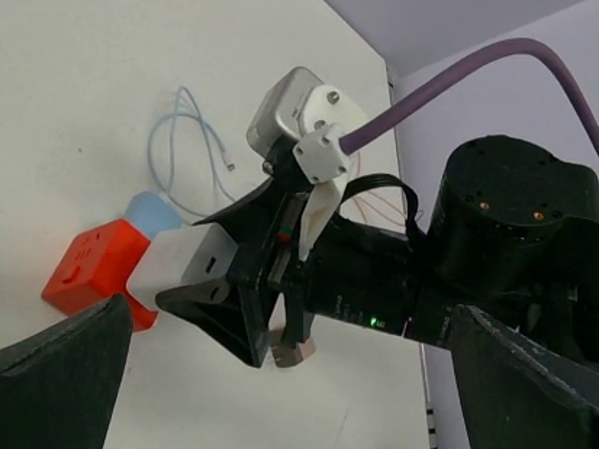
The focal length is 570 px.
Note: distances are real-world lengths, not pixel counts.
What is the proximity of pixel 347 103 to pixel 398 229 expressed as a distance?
2.213ft

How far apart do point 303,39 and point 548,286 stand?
630 millimetres

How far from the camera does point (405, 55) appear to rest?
1.04 metres

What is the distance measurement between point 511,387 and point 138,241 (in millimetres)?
341

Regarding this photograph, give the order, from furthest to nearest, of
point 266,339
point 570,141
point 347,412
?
point 570,141
point 347,412
point 266,339

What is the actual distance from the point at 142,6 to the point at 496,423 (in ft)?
1.80

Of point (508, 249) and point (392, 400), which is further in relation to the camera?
point (392, 400)

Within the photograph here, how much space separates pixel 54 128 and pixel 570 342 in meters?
0.39

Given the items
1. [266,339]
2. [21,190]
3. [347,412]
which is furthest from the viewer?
[347,412]

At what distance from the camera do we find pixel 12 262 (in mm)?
393

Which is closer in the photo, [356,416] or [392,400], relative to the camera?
[356,416]

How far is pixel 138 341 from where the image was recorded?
461mm

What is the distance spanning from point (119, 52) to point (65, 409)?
467 mm

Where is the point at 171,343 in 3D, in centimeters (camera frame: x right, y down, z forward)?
(-11.0, 10.4, 48.8)

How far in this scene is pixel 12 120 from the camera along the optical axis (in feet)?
1.38

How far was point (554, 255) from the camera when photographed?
0.800ft

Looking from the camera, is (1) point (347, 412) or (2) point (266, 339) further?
(1) point (347, 412)

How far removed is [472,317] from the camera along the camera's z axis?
0.13m

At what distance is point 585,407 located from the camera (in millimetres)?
79

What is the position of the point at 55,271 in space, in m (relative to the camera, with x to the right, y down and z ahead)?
(-0.178, 0.035, 0.416)

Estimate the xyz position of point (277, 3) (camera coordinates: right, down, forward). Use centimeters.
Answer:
(-2.9, -29.7, 77.5)

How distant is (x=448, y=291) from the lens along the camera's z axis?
27.9 centimetres

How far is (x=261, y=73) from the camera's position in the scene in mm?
702
